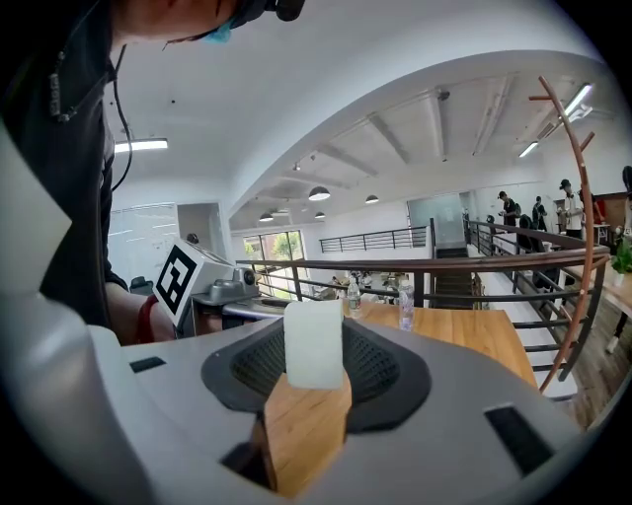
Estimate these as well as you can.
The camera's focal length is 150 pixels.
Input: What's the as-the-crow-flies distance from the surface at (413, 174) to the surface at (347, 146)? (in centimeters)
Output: about 287.3cm
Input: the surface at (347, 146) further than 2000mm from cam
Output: yes
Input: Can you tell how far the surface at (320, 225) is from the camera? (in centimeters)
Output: about 734.1cm
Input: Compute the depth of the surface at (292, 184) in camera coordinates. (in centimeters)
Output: about 489.1cm
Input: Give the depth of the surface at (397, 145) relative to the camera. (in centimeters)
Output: about 342.4cm
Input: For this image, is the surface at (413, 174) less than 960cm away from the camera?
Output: yes
